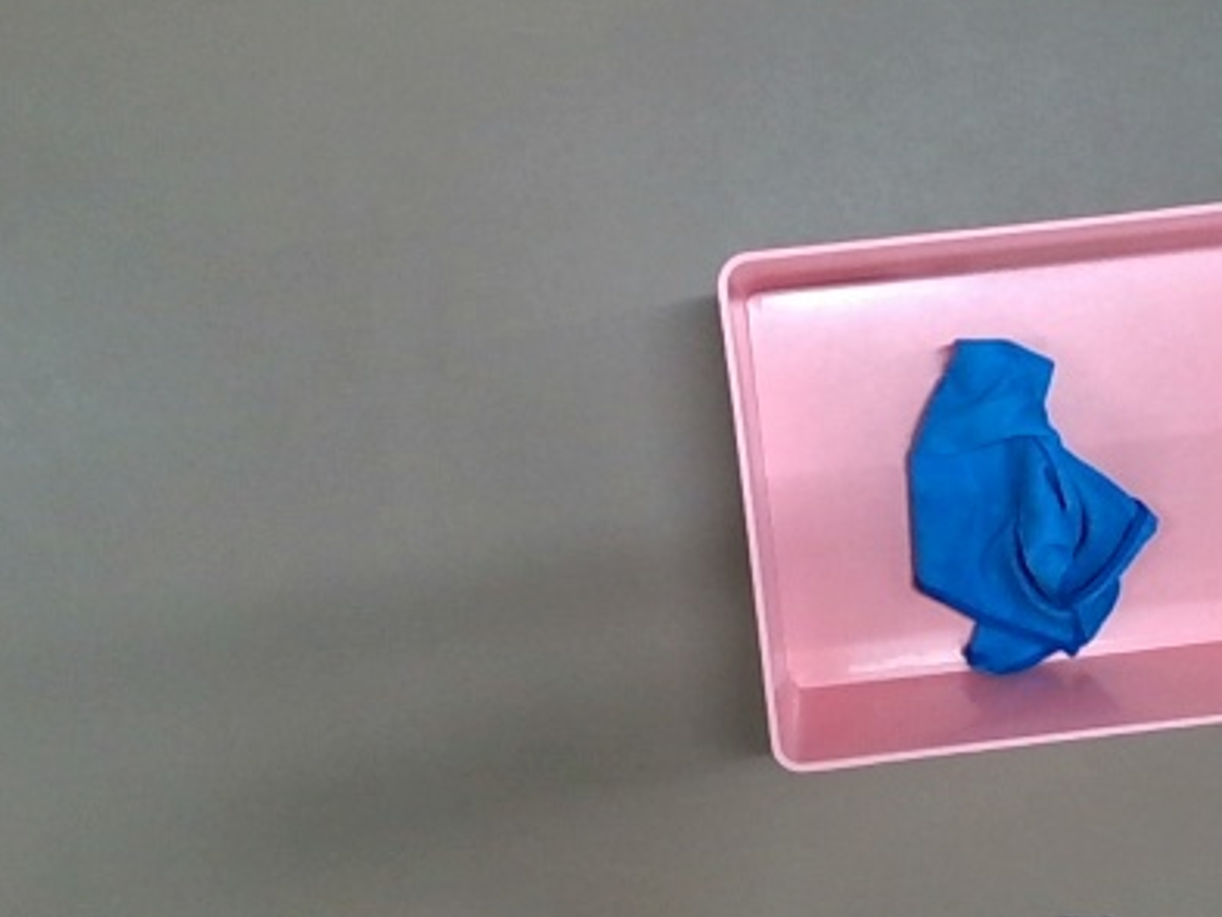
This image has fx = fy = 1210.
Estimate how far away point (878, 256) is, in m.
0.571
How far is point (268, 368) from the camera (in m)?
0.630
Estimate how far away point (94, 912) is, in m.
0.674
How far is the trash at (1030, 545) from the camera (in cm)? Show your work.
Real size ≈ 15.1 cm
Endpoints: (932, 396), (1092, 637)
Apparent size = √((1092 − 932)² + (637 − 396)²) = 289 px
Distance = focal length × real size / apparent size = 1210 × 15.1 / 289 = 63.2 cm
